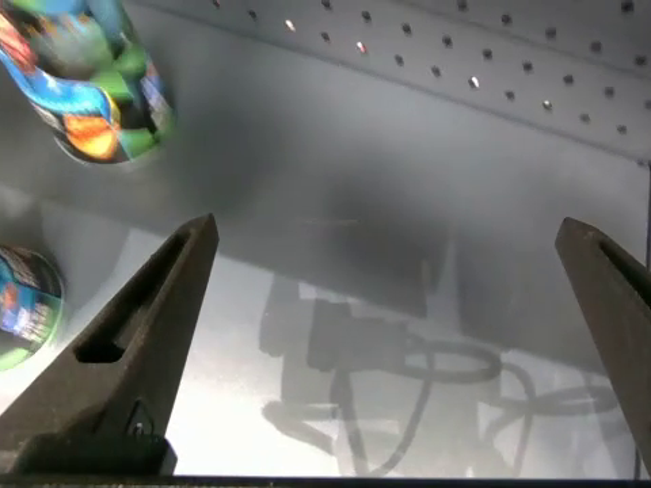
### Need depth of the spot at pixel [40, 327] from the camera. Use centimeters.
Approximately 23.6 cm.

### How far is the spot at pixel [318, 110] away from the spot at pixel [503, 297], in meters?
Approximately 0.179 m.

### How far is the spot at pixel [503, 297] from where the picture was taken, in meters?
Approximately 0.276 m.

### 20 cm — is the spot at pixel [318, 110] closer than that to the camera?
No.

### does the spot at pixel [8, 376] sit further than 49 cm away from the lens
No.

